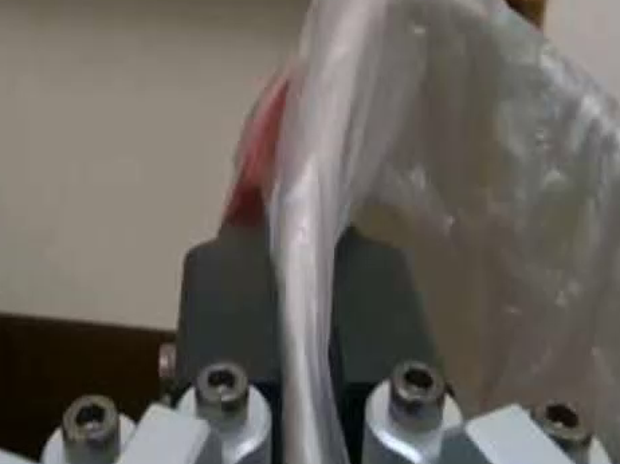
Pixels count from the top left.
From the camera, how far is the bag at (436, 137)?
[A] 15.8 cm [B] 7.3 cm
[A] 15.8 cm
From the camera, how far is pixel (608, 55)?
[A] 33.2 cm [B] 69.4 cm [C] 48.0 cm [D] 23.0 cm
[B] 69.4 cm
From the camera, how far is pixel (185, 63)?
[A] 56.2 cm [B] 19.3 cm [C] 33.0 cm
[C] 33.0 cm
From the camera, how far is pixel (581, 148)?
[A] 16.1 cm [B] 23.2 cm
[A] 16.1 cm
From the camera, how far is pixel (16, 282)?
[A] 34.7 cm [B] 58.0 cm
[A] 34.7 cm
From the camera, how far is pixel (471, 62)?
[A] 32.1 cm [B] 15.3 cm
[B] 15.3 cm
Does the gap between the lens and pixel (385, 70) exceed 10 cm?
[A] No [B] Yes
[B] Yes
